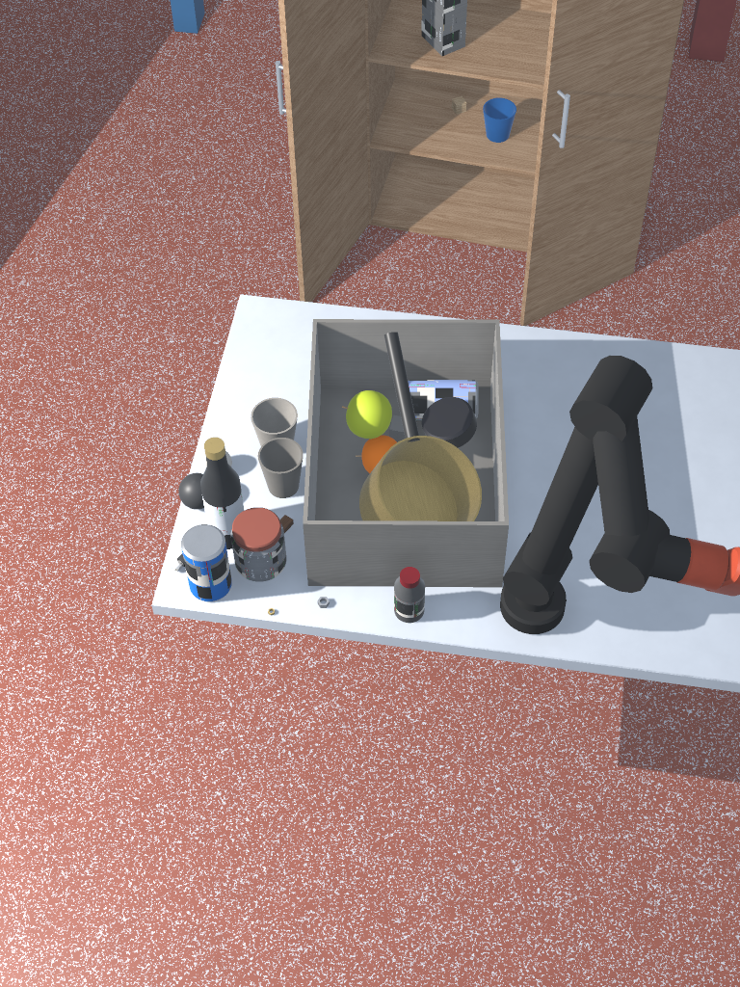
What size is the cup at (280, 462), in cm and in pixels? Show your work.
Actual size: about 9.6 cm
Opposite edges: (280, 438), (280, 497)
Size in the image = 497 - 438 = 59 px
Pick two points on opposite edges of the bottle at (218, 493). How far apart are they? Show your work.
Actual size: about 5.8 cm
Opposite edges: (202, 496), (240, 490)
Size in the image = sqrt((240 - 202)^2 + (496 - 490)^2) = 38 px
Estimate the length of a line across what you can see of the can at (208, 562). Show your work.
Actual size: about 6.4 cm
Opposite edges: (185, 567), (227, 558)
Size in the image = sqrt((227 - 185)^2 + (567 - 558)^2) = 43 px
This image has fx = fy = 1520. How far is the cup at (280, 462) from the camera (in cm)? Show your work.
Distance from the camera = focal length * actual size / size in the image = 1520 * 9.6 / 59 = 247.3 cm
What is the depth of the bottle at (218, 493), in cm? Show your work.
Distance from the camera = focal length * actual size / size in the image = 1520 * 5.8 / 38 = 232.0 cm
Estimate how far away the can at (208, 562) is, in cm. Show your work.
Distance from the camera = focal length * actual size / size in the image = 1520 * 6.4 / 43 = 226.2 cm
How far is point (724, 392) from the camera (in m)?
2.567
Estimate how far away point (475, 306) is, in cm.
376.5
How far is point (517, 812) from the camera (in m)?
2.986
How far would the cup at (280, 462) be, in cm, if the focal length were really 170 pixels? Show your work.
Distance from the camera = focal length * actual size / size in the image = 170 * 9.6 / 59 = 27.7 cm
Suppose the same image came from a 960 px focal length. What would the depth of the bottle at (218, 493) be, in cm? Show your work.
Distance from the camera = focal length * actual size / size in the image = 960 * 5.8 / 38 = 146.5 cm
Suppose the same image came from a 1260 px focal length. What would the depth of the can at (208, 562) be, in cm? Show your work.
Distance from the camera = focal length * actual size / size in the image = 1260 * 6.4 / 43 = 187.5 cm
